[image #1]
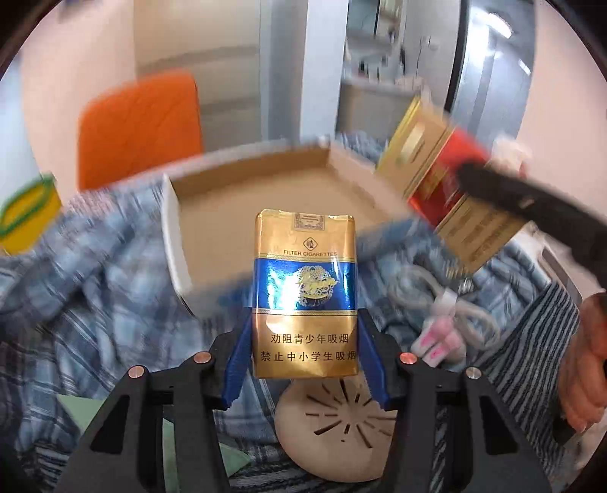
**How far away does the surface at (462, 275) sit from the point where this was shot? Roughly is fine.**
Approximately 19 centimeters

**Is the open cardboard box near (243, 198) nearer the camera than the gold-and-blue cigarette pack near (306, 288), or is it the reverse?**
The gold-and-blue cigarette pack

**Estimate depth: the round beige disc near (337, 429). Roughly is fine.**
Approximately 9 centimeters

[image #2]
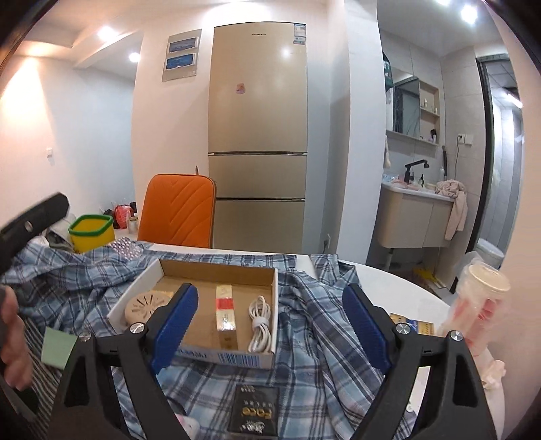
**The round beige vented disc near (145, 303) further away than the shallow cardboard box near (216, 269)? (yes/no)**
No

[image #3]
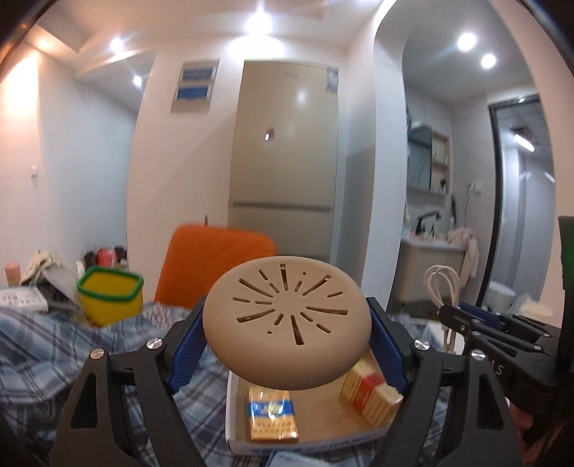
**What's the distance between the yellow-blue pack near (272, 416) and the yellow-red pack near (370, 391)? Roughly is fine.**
Approximately 12 centimeters

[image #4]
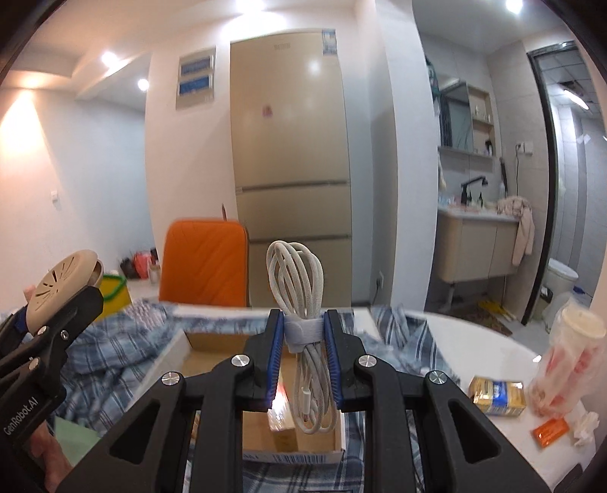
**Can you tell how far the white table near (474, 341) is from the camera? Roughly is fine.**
Approximately 31 centimeters

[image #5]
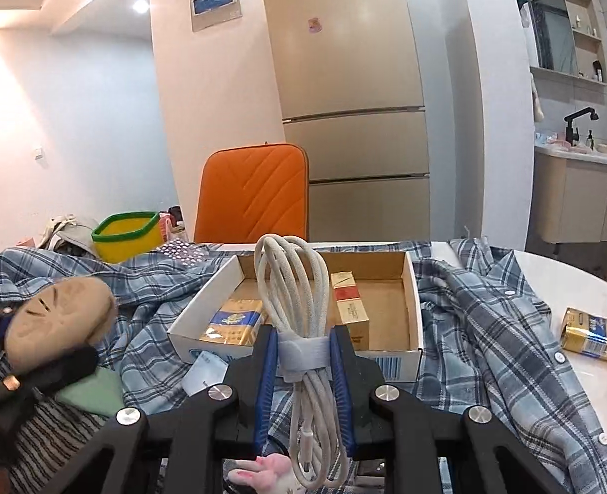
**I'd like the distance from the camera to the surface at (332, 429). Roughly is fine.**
Approximately 10 centimeters

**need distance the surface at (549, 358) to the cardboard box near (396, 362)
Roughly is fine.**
Approximately 14 centimeters

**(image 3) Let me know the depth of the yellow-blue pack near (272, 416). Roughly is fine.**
Approximately 19 centimeters

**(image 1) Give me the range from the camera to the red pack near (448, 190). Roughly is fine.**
Approximately 10 centimeters

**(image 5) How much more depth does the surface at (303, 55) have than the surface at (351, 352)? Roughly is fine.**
Approximately 85 centimeters

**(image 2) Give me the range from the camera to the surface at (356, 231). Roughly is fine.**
Approximately 124 centimeters

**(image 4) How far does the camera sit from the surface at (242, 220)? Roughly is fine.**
Approximately 105 centimeters

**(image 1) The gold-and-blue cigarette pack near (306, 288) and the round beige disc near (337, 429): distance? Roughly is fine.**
Approximately 8 centimeters

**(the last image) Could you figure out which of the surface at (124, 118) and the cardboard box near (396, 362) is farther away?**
The surface at (124, 118)

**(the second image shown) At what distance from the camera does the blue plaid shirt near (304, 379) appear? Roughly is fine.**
Approximately 20 centimeters

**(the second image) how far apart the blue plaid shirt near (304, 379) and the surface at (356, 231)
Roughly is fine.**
Approximately 117 centimeters

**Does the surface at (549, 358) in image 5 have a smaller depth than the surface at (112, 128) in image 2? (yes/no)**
Yes

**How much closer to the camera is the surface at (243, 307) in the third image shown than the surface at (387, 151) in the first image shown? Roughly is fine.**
3 centimeters

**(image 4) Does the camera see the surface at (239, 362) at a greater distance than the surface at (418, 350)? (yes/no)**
No

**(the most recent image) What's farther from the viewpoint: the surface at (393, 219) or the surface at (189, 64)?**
The surface at (189, 64)

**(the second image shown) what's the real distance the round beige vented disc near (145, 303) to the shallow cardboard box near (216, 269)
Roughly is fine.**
Approximately 15 centimeters

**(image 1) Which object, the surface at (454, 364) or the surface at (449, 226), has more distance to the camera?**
The surface at (454, 364)

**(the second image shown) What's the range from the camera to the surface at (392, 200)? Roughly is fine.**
Approximately 118 centimeters

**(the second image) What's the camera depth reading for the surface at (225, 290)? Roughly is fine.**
Approximately 28 centimeters

